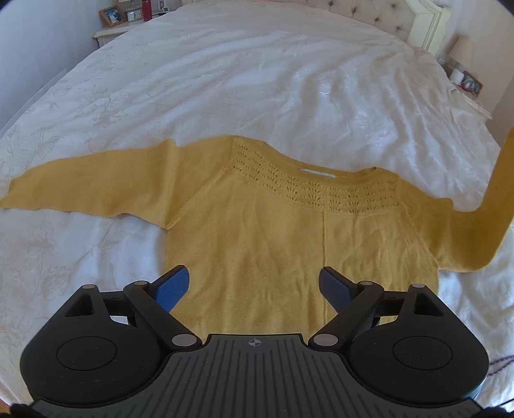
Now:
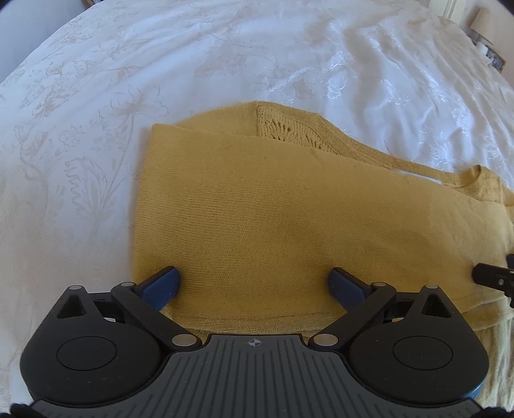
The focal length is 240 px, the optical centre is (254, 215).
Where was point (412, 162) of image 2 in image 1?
[315, 165]
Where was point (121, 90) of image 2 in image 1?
[159, 120]
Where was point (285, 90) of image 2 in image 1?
[249, 128]
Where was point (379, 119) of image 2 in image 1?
[301, 142]
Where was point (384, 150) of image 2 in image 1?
[299, 159]
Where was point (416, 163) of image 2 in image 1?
[318, 166]
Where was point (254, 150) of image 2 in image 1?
[229, 158]
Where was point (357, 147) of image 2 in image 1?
[281, 158]
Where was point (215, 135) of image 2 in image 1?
[211, 151]
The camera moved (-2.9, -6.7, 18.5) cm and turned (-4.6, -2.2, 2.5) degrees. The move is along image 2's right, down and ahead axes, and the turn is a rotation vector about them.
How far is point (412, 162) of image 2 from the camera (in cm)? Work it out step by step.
Same point in image 1: (315, 165)
Lens distortion: too large to triangulate
Estimated depth ~ 16.9 cm
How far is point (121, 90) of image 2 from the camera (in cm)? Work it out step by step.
Same point in image 1: (159, 120)
Lens distortion: too large to triangulate
Estimated depth ~ 19.2 cm
